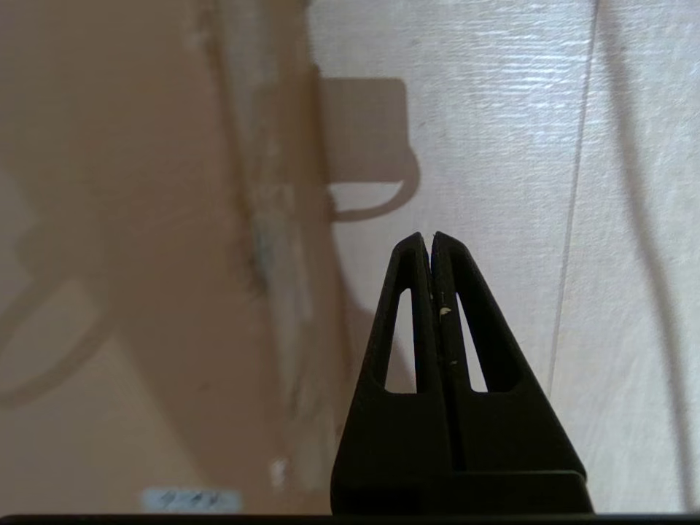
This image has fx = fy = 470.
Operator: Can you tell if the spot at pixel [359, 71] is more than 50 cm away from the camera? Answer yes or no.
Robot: no
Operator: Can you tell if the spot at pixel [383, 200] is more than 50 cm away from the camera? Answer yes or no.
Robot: no
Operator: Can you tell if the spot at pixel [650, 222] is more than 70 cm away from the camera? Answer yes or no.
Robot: no
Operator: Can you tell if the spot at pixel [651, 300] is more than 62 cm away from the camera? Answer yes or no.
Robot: no
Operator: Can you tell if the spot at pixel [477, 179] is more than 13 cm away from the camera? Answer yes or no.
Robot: yes
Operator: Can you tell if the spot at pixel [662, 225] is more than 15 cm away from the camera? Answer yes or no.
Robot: yes
